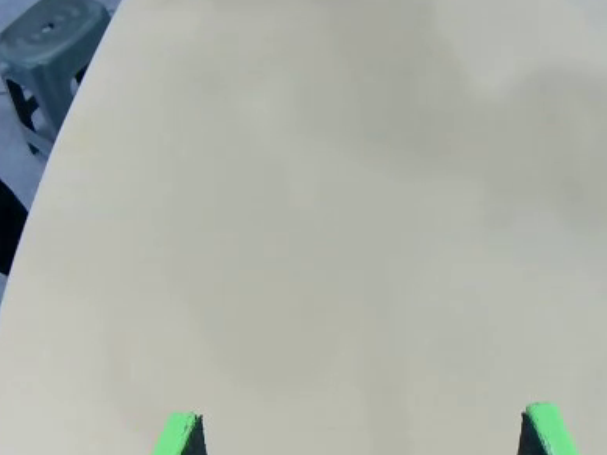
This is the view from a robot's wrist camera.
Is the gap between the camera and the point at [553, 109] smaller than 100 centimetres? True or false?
True
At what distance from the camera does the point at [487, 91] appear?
49 centimetres
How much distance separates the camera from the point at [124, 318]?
39 centimetres
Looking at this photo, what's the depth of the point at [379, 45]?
52 centimetres
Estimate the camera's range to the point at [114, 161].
46 centimetres
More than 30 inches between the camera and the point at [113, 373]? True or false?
False
